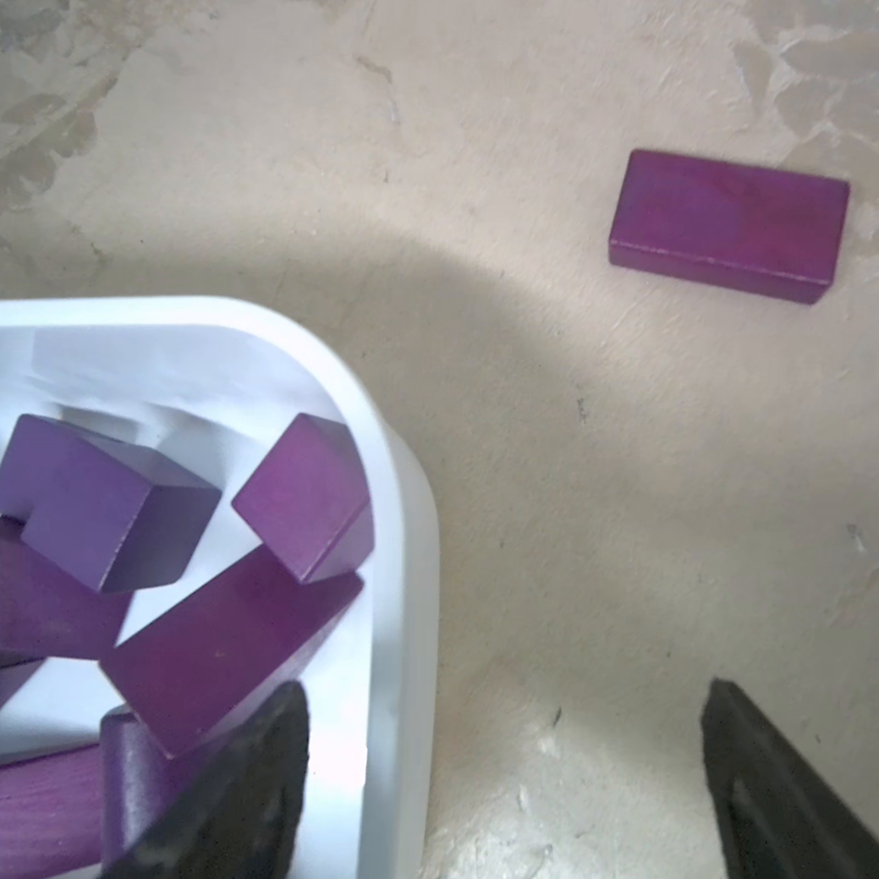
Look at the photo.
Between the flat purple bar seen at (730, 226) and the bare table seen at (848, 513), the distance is 79 mm.
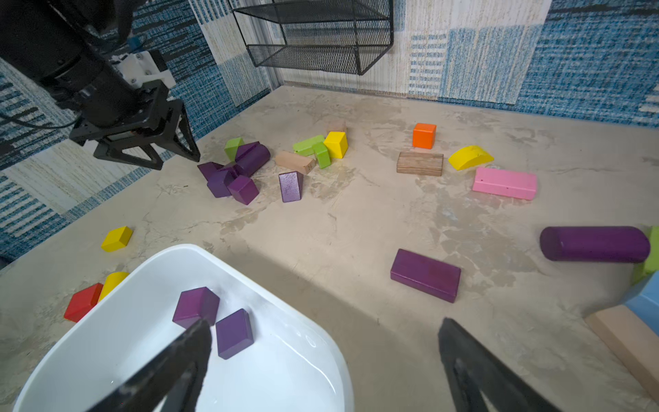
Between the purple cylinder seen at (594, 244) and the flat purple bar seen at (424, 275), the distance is 141 mm.
